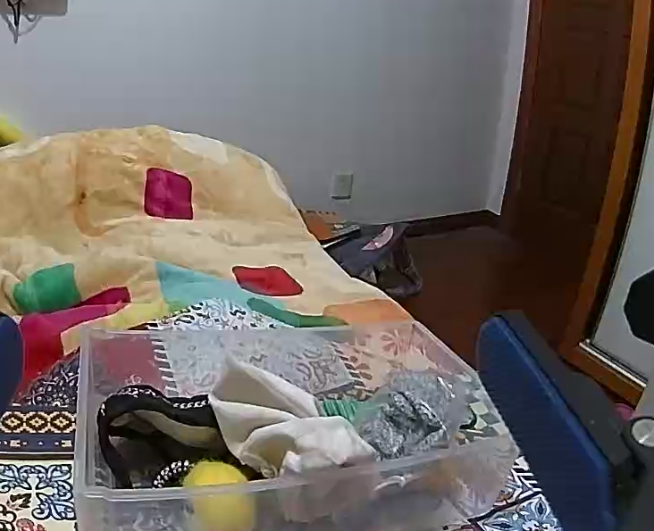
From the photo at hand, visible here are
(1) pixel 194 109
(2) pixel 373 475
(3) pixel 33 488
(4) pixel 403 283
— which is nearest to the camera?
(2) pixel 373 475

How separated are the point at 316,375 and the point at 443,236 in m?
2.075

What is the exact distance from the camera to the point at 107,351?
35.7 centimetres

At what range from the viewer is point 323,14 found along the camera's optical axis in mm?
1759

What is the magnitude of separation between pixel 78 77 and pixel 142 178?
2.770ft

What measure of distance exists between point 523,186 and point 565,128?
0.355 meters

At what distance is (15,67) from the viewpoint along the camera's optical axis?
4.392ft

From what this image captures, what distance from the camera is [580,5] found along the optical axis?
6.168 ft

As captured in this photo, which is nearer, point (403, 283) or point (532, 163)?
point (403, 283)

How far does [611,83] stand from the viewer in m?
1.838

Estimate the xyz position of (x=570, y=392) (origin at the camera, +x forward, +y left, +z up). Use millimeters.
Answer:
(87, -42, -23)

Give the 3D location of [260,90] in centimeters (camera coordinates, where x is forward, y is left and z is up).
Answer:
(177.0, 22.0, 58.7)

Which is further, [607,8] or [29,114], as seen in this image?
[607,8]

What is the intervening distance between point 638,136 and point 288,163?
3.923ft

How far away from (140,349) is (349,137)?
1757mm

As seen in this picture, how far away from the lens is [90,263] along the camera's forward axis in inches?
26.96

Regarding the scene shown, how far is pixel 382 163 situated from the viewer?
2.164 m

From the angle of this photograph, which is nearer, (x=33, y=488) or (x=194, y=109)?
(x=33, y=488)

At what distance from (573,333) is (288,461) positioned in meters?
1.449

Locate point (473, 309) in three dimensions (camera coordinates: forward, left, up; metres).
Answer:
(1.879, -0.510, -0.164)

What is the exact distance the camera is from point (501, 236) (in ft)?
8.119

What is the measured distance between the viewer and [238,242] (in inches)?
34.02

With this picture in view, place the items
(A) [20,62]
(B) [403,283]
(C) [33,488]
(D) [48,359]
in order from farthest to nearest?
(B) [403,283] > (A) [20,62] > (D) [48,359] > (C) [33,488]
